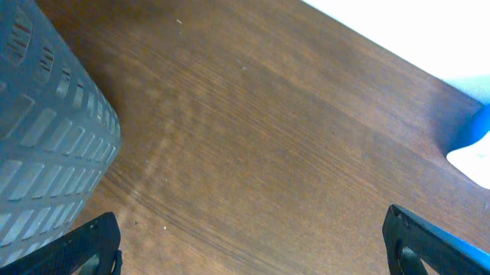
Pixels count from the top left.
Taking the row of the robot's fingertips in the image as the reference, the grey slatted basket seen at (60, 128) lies above it.
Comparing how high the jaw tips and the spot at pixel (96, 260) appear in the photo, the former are higher.
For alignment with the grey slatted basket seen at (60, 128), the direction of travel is left.
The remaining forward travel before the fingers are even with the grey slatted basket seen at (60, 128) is 3.7 inches.
